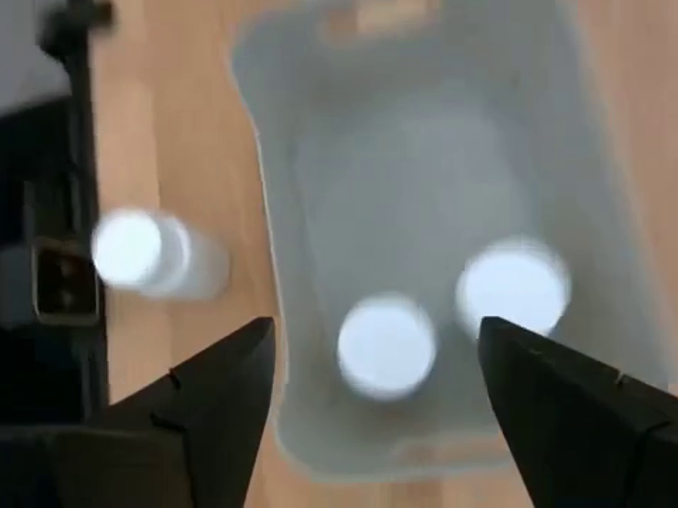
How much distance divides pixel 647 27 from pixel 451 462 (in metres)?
0.249

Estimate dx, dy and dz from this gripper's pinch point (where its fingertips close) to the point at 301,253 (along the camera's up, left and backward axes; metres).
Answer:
(0.019, 0.029, -0.132)

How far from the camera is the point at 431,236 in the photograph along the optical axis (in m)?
0.245

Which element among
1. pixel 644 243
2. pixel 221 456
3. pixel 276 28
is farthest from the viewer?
pixel 644 243

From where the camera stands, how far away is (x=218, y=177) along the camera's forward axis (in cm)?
27.7

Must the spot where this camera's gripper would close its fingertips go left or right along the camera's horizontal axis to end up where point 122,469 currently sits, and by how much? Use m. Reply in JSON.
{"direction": "left", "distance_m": 0.030}

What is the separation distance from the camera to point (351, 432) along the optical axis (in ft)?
0.781

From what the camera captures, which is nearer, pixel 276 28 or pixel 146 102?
pixel 276 28

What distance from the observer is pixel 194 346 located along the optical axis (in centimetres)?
26.3

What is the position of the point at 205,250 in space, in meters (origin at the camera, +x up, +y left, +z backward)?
(0.002, 0.070, -0.237)

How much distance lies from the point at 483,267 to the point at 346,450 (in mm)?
130

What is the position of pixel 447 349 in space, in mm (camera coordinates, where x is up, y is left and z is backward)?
(-49, -56, -235)

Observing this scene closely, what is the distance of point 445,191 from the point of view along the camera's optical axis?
0.248 m

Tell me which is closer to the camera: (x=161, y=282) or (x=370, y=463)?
(x=161, y=282)

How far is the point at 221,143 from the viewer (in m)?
0.280

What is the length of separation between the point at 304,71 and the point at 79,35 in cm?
19.0

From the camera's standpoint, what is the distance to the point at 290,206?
242 millimetres

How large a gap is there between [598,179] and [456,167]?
7.1 cm

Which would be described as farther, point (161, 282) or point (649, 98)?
point (649, 98)

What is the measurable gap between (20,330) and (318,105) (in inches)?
7.99

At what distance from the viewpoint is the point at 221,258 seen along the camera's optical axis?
256 mm

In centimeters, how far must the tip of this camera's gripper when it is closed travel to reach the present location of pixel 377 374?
6.3

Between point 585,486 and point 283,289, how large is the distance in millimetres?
147

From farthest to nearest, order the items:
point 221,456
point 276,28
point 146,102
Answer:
point 146,102 > point 276,28 > point 221,456

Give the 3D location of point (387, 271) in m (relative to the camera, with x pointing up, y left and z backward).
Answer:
(-0.010, -0.026, -0.246)

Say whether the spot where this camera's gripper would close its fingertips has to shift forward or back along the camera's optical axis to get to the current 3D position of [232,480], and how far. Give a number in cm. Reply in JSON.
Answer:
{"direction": "back", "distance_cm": 3.4}

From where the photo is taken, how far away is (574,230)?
0.233 metres
